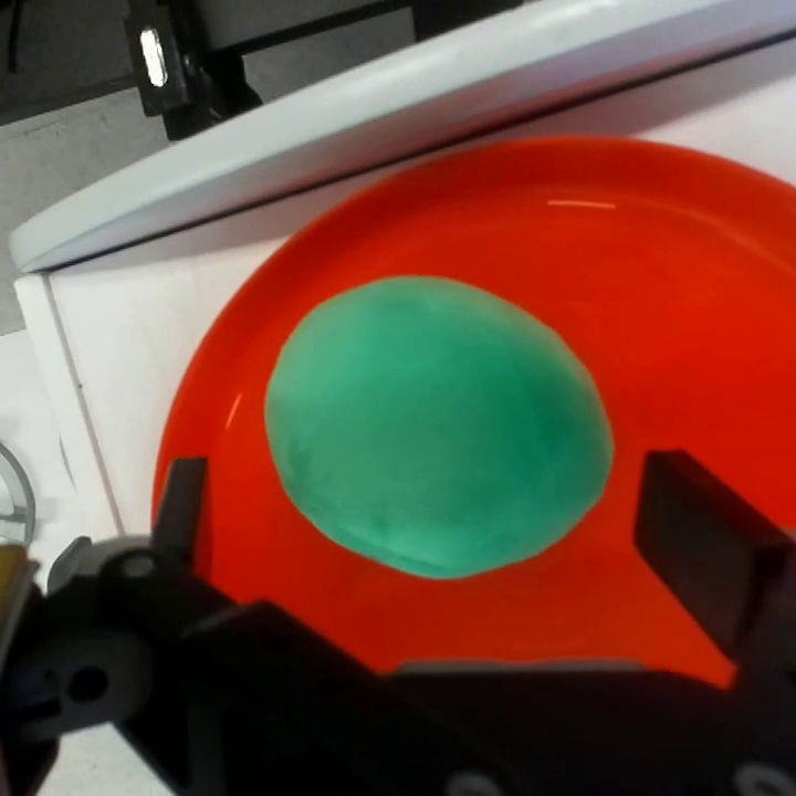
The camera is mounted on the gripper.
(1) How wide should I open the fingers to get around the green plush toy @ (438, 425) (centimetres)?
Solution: 6.8 centimetres
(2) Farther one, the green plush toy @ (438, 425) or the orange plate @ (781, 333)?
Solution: the orange plate
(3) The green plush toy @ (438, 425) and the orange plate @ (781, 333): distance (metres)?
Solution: 0.089 metres
